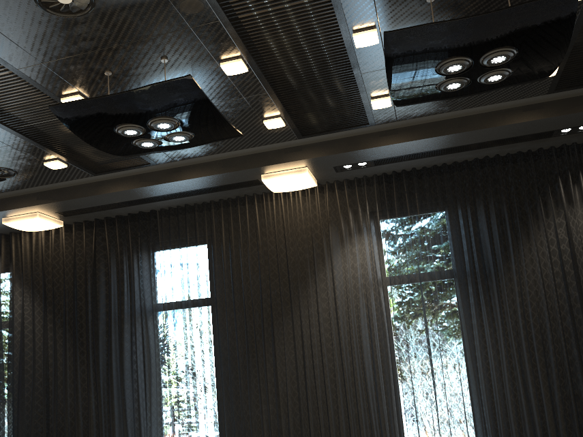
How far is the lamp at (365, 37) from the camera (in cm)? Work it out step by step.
Endpoints: (353, 40), (378, 35)
Real size: about 17.1 cm
Size in pixels = sqrt((378 - 353)^2 + (40 - 35)^2) = 25 px
Focal length: about 600 px
Depth = focal length * real size / size in pixels = 600 * 17.1 / 25 = 410.4 cm
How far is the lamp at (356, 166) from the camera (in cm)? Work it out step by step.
Endpoints: (334, 169), (374, 163)
Real size: about 42.4 cm
Size in pixels = sqrt((374 - 334)^2 + (169 - 163)^2) = 40 px
Depth = focal length * real size / size in pixels = 600 * 42.4 / 40 = 636.0 cm
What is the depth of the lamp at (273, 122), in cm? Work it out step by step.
Endpoints: (264, 124), (284, 120)
Real size: about 18.3 cm
Size in pixels = sqrt((284 - 264)^2 + (124 - 120)^2) = 20 px
Depth = focal length * real size / size in pixels = 600 * 18.3 / 20 = 549.0 cm
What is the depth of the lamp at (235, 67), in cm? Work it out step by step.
Endpoints: (222, 70), (245, 63)
Real size: about 17.3 cm
Size in pixels = sqrt((245 - 222)^2 + (70 - 63)^2) = 24 px
Depth = focal length * real size / size in pixels = 600 * 17.3 / 24 = 432.5 cm
